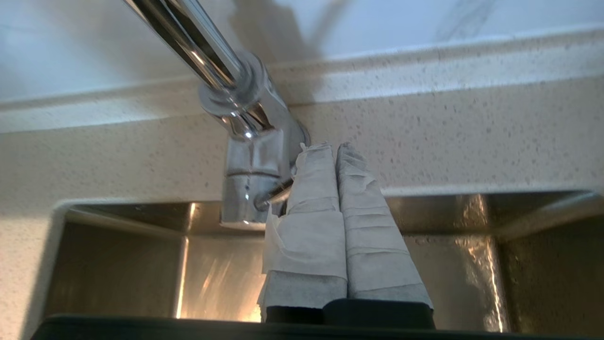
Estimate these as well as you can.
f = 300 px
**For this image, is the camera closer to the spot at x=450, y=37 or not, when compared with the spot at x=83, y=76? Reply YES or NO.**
YES

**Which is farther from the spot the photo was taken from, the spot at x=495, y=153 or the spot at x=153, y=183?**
the spot at x=153, y=183

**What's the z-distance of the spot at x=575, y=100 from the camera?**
23.7 centimetres

